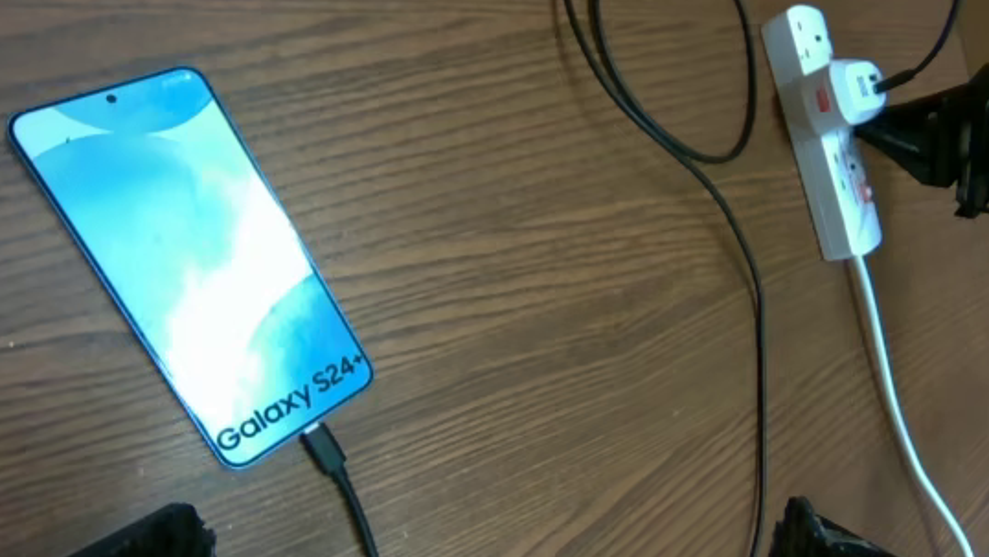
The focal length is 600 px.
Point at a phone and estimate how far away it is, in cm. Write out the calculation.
Location: (135, 153)
Edges: (95, 91), (312, 423)
Size in the image = √((312 − 95)² + (423 − 91)²) = 397 px
True size ≈ 15.7 cm
Depth = focal length × true size / size in the image = 600 × 15.7 / 397 = 23.7 cm
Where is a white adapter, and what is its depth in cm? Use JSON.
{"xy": [824, 98], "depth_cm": 44.9}
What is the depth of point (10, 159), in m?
0.221
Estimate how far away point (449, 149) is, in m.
0.321
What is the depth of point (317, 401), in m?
0.263
